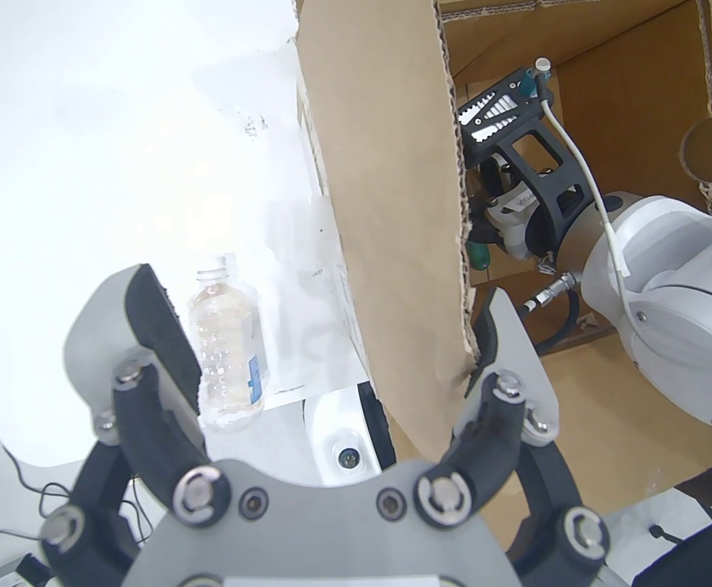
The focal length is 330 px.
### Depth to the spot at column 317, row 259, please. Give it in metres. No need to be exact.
0.36 m

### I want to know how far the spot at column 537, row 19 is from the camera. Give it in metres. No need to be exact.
0.22 m

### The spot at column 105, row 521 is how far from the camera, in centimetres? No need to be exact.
7 cm

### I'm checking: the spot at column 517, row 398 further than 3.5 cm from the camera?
yes

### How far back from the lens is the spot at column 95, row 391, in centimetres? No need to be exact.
8 cm

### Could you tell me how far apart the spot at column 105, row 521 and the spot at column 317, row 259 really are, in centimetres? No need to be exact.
31 cm

